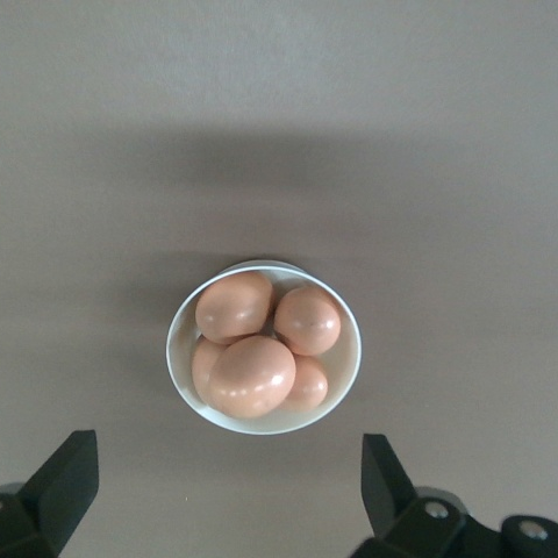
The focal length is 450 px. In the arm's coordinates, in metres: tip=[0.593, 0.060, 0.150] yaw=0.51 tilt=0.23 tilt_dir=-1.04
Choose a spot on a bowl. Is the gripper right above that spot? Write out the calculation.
Bowl: pixel (273, 426)
Spot straight below the gripper: (242, 322)
Error right in the picture ≈ 0.018 m
Error up in the picture ≈ -0.080 m
Picture right, in the arm's axes = (cos(yaw), sin(yaw)) = (cos(0.51), sin(0.51)) = (0.873, 0.488)
Picture up, in the arm's axes = (-sin(yaw), cos(yaw)) = (-0.488, 0.873)
Move = error right · picture right + error up · picture up = 0.018 · (0.873, 0.488) + (-0.080) · (-0.488, 0.873) = (0.055, -0.061) m
New position = tip + move = (0.593, 0.060) + (0.055, -0.061) = (0.648, -0.001) m
Distance to move = √(0.055² + (-0.061)²) = 0.082 m
Lined up (within 0.02 m)? 0.082 ≥ 0.02, so no
